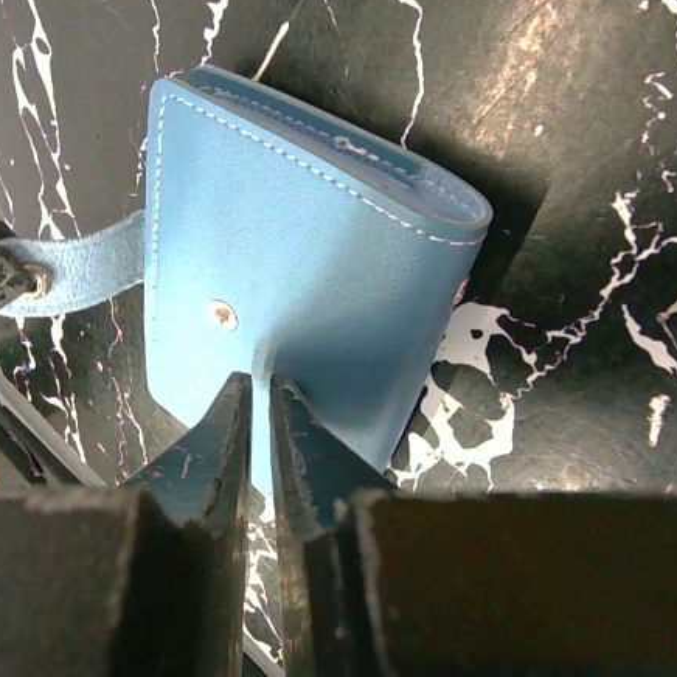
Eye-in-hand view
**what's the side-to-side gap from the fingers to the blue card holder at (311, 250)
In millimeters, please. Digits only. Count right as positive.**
+10

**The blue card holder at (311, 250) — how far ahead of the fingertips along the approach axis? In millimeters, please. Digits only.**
5

